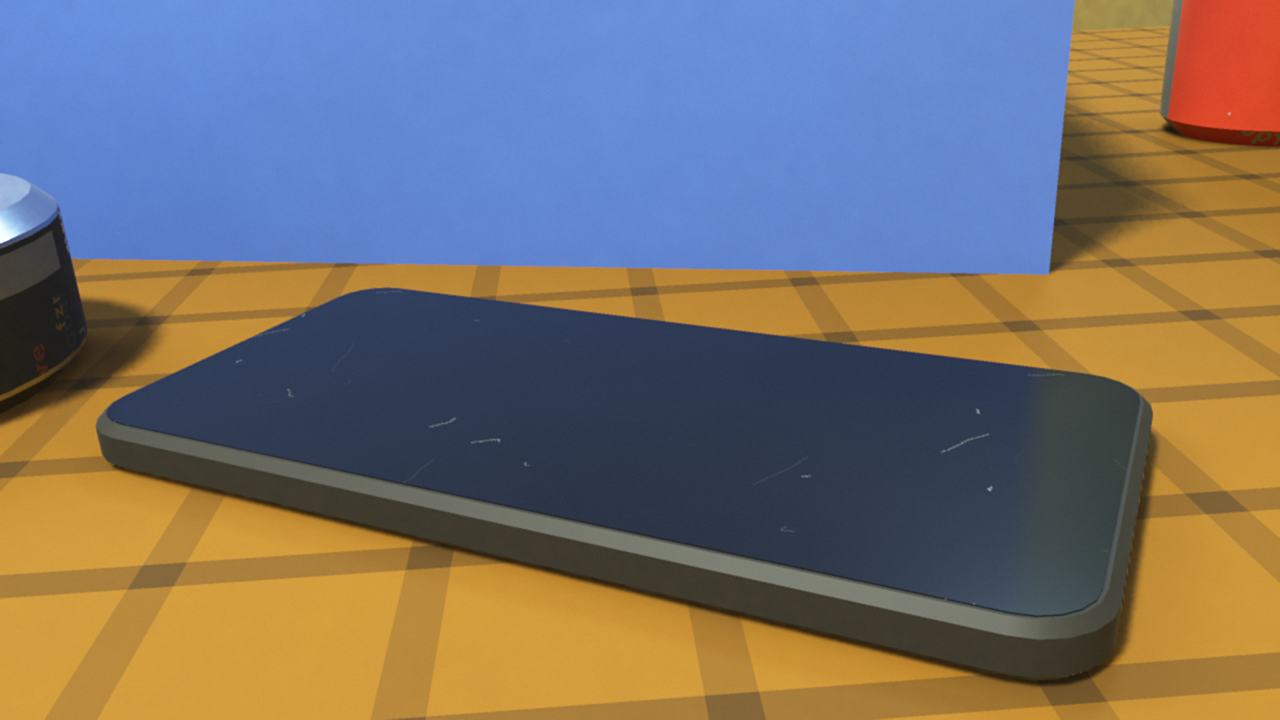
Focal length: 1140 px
1. Estimate the true distance between point (605, 715) and the phone located at (687, 465).
45 mm.
2. From the camera, how far is point (949, 136)?
253 mm.
3. please estimate depth for point (127, 195)
297 mm.
4. what is distance of the phone located at (687, 465) to the camera
161 mm.
5. Verify: point (291, 321) has smaller depth from the camera than point (605, 715).
No.
6. How far from the camera would you say point (688, 271) is?
273 mm.
7. how far behind point (743, 585), depth-wise, is point (159, 6)?
139 mm.
